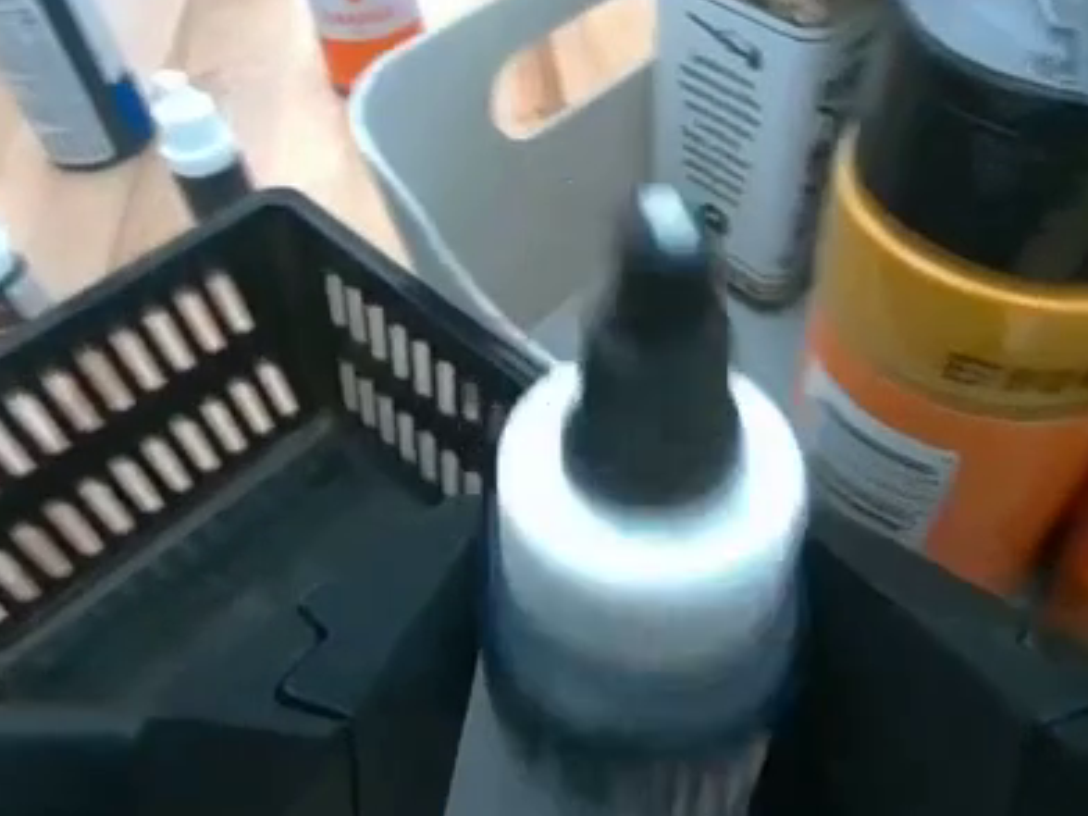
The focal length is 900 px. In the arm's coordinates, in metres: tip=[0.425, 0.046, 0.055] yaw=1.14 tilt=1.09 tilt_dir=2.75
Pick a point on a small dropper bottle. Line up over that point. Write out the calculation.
Small dropper bottle: pixel (648, 467)
Where the gripper would land: (657, 724)
Gap right in the picture ≈ 0.000 m
Gap up in the picture ≈ -0.013 m (measured in the arm's xy plane; from this camera angle, the point appears above the landing spot)
Picture right, in the arm's axes = (cos(yaw), sin(yaw)) = (cos(1.14), sin(1.14)) = (0.418, 0.909)
Picture up, in the arm's axes = (-sin(yaw), cos(yaw)) = (-0.909, 0.418)
Move = gap right · picture right + gap up · picture up = 0.000 · (0.418, 0.909) + (-0.013) · (-0.909, 0.418) = (0.012, -0.005) m
New position = tip + move = (0.425, 0.046) + (0.012, -0.005) = (0.437, 0.041) m
Distance to move = √(0.012² + (-0.005)²) = 0.013 m
Already lined up (within 0.02 m)? 0.013 < 0.02, so yes
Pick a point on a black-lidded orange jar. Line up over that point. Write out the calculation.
Black-lidded orange jar: pixel (1017, 234)
Where the gripper would land: (657, 724)
Gap right in the picture ≈ 0.040 m
Gap up in the picture ≈ 0.016 m
Picture right, in the arm's axes = (cos(yaw), sin(yaw)) = (cos(1.14), sin(1.14)) = (0.418, 0.909)
Picture up, in the arm's axes = (-sin(yaw), cos(yaw)) = (-0.909, 0.418)
Move = gap right · picture right + gap up · picture up = 0.040 · (0.418, 0.909) + 0.016 · (-0.909, 0.418) = (0.002, 0.043) m
New position = tip + move = (0.425, 0.046) + (0.002, 0.043) = (0.427, 0.089) m
Distance to move = √(0.002² + 0.043²) = 0.043 m
Already lined up (within 0.02 m)? 0.043 ≥ 0.02, so no
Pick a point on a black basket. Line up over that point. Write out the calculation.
Black basket: pixel (104, 514)
Where the gripper would land: (657, 724)
Gap right in the picture ≈ -0.114 m
Gap up in the picture ≈ 0.047 m
Picture right, in the arm's axes = (cos(yaw), sin(yaw)) = (cos(1.14), sin(1.14)) = (0.418, 0.909)
Picture up, in the arm's axes = (-sin(yaw), cos(yaw)) = (-0.909, 0.418)
Move = gap right · picture right + gap up · picture up = -0.114 · (0.418, 0.909) + 0.047 · (-0.909, 0.418) = (-0.090, -0.084) m
New position = tip + move = (0.425, 0.046) + (-0.090, -0.084) = (0.335, -0.038) m
Distance to move = √((-0.090)² + (-0.084)²) = 0.123 m
Already lined up (within 0.02 m)? 0.123 ≥ 0.02, so no
